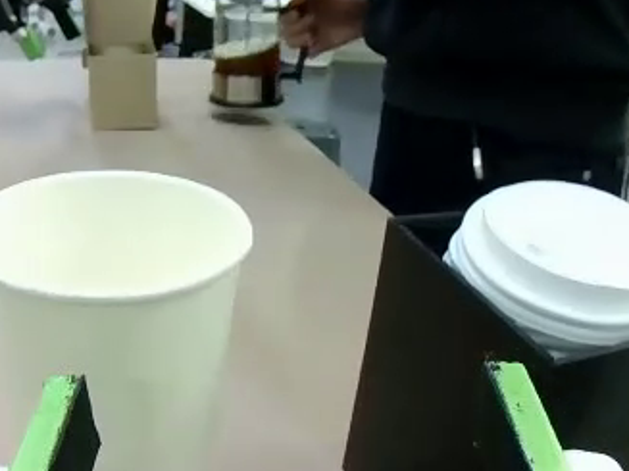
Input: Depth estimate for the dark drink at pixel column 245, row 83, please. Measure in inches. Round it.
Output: 35
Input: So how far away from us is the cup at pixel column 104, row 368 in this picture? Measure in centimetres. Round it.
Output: 18
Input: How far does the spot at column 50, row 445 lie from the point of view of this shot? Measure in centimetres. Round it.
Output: 11
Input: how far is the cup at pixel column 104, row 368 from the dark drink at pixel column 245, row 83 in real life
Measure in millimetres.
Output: 756
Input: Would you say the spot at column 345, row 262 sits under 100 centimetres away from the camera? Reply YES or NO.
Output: YES.
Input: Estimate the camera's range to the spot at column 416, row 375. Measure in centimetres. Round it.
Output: 28
